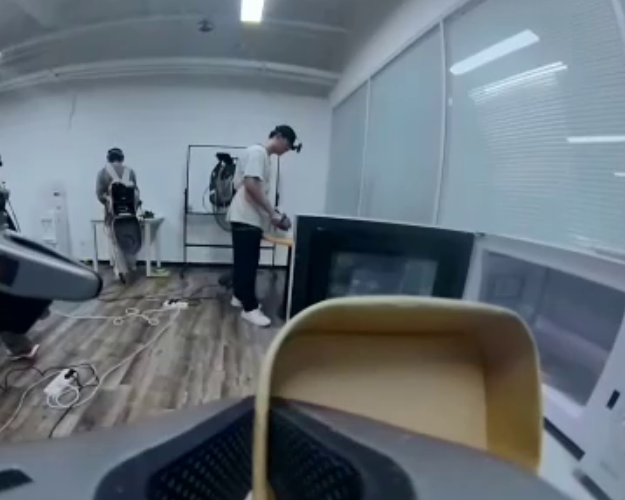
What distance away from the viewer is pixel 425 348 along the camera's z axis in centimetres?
15.1

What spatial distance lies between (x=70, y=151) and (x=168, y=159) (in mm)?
1494

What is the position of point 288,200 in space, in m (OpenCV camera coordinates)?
(-0.313, -0.685, 3.576)

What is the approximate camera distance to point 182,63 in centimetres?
266.4

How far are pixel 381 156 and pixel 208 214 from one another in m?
2.203

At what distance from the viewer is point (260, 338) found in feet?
6.231

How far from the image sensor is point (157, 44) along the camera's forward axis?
2.564 m

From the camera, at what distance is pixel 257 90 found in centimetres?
326.5

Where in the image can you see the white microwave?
[580,327]

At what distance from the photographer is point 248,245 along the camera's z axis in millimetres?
2094

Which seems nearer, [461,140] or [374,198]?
[461,140]

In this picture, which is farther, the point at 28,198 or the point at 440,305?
the point at 28,198

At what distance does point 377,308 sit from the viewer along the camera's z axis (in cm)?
12.6

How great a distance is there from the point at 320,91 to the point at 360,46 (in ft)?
3.244

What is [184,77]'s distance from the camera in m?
2.946

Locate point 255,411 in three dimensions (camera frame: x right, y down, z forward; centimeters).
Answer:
(-2.1, 6.6, 9.4)

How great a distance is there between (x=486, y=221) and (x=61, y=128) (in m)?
4.787

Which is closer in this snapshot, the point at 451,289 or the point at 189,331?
the point at 451,289
